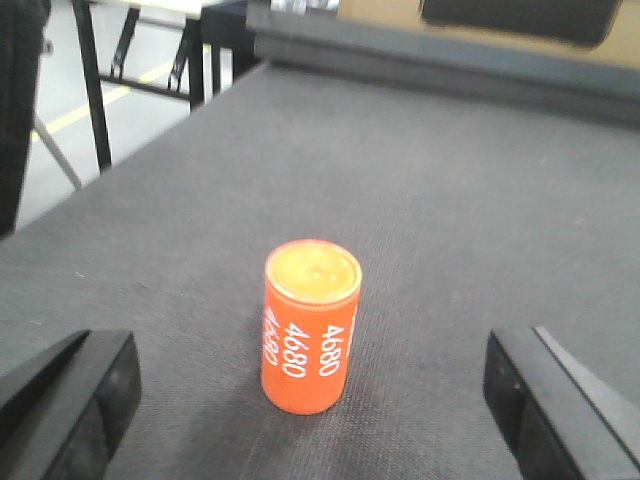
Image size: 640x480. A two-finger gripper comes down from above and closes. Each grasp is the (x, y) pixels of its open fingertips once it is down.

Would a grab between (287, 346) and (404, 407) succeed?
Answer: No

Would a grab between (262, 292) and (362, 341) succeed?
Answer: Yes

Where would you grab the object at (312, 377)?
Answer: [[243, 309], [375, 322]]

